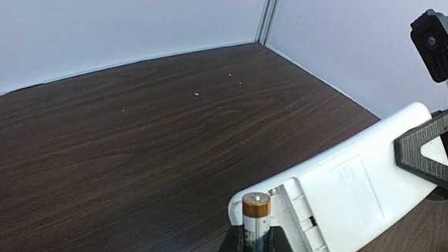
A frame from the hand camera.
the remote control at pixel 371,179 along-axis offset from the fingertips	2.8 centimeters
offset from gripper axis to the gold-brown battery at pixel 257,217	right by 0.0 centimeters; up by 1.7 centimeters
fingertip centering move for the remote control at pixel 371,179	right by 5.7 centimeters; up by 0.3 centimeters
